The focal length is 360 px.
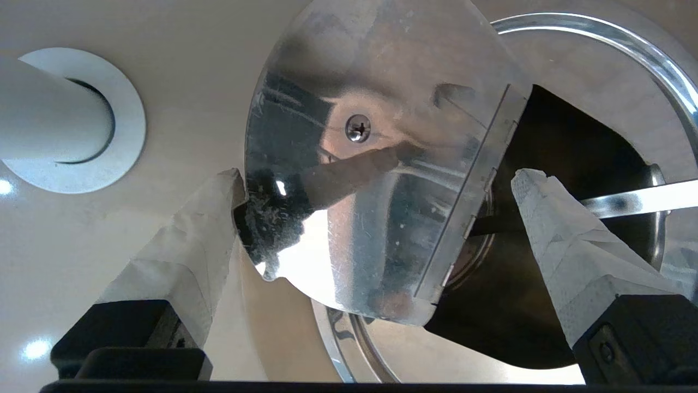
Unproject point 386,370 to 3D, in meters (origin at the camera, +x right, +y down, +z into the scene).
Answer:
(0.019, 0.085, 0.178)

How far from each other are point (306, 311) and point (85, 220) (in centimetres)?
10.8

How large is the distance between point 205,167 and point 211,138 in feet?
0.045

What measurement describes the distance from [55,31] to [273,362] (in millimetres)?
177

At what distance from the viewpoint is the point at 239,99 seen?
17.0 centimetres

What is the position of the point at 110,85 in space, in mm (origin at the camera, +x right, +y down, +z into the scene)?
(-105, -51, 154)

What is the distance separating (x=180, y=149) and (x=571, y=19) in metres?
0.216

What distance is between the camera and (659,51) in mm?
202

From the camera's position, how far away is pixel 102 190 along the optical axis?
6.10 inches

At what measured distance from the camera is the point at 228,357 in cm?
17.0

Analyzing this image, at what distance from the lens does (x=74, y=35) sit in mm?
154

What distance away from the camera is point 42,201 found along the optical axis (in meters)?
0.153

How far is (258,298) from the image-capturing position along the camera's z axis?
0.550ft

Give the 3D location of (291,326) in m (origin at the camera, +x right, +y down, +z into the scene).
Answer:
(-0.028, 0.060, 0.171)

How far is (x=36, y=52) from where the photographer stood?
0.151 meters

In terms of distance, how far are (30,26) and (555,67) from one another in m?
0.258

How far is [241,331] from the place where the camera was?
0.554 ft

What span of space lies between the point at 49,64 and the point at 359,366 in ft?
0.642
